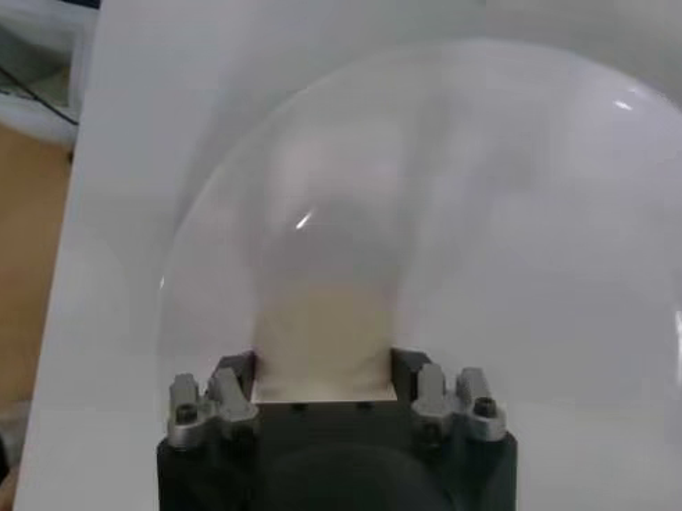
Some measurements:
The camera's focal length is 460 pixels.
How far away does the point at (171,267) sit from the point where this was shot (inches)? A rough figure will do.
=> 9 inches.
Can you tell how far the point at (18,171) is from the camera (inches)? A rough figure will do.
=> 40 inches.
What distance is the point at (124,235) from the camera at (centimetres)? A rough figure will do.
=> 25 centimetres.
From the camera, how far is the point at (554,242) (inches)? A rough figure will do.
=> 10 inches.
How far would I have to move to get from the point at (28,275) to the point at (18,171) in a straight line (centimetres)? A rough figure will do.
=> 24 centimetres.
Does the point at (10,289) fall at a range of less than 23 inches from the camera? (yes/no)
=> No.
